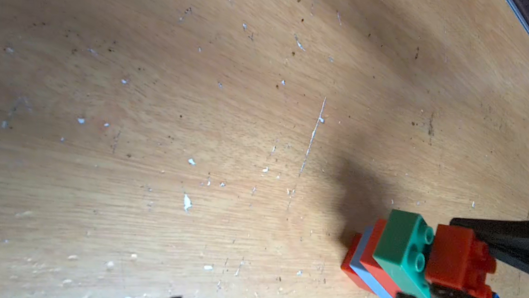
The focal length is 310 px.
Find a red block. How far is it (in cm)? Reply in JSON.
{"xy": [458, 262], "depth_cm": 17.4}
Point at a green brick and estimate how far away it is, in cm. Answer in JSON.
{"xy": [406, 241], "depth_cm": 18.5}
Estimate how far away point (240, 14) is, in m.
0.199
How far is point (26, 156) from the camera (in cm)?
13.3
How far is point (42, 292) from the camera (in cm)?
13.5
